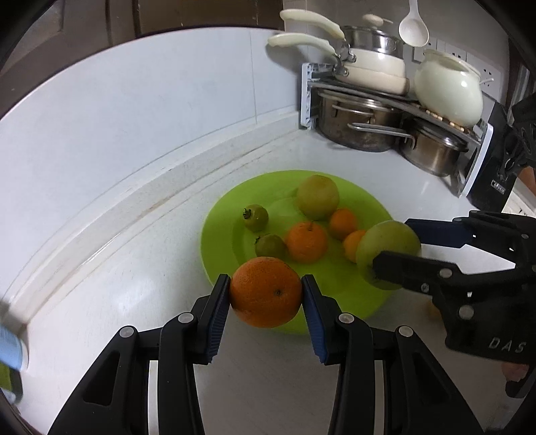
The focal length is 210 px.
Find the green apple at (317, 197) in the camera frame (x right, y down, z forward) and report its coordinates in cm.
(5.4, -3.2, 21.2)
